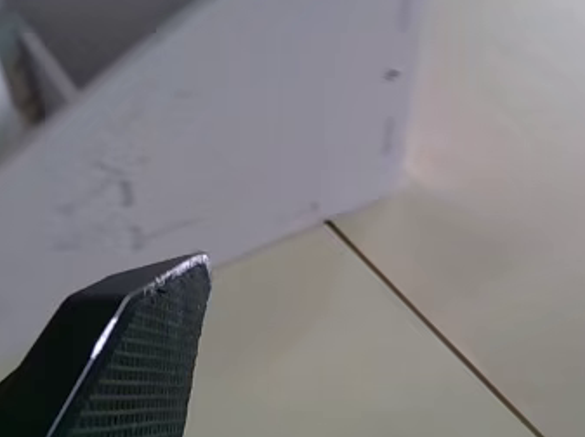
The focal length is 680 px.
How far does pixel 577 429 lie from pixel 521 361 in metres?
0.034

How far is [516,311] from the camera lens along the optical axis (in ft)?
0.920

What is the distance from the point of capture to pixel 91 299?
0.255 ft

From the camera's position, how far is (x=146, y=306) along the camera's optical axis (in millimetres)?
79

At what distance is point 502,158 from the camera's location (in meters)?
0.356

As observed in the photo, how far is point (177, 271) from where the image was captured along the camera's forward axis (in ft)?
0.293

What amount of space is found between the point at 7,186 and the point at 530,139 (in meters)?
0.268

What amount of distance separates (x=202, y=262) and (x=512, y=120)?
323mm

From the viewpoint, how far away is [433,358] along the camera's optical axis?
0.867 feet

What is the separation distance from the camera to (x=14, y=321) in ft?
0.830

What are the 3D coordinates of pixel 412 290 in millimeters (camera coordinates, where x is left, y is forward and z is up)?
(-51, 289, -31)

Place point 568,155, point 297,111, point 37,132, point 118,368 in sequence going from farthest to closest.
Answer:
1. point 568,155
2. point 297,111
3. point 37,132
4. point 118,368

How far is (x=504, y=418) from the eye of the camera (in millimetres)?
244

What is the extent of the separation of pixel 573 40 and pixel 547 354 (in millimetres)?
280

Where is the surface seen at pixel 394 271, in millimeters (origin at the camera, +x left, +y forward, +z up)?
(-45, 297, -23)

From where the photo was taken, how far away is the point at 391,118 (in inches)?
11.81

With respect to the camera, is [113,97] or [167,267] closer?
[167,267]

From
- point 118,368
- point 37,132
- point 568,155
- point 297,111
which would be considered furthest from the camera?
point 568,155

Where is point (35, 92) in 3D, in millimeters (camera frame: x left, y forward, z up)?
(99, 277, 49)

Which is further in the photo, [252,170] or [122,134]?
[252,170]

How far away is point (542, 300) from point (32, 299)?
20.1cm

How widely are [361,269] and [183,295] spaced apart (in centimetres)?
21.2

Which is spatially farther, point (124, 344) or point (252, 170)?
point (252, 170)
